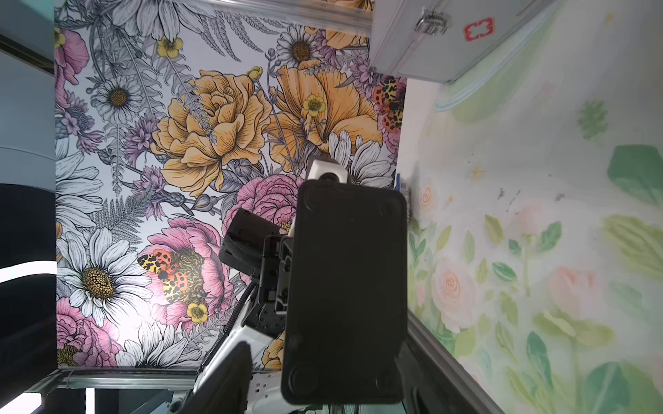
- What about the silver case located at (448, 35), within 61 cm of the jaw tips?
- Yes
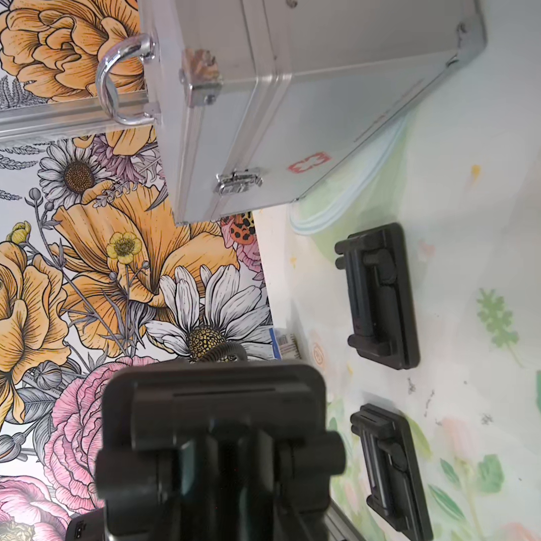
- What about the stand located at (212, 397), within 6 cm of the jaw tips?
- Yes
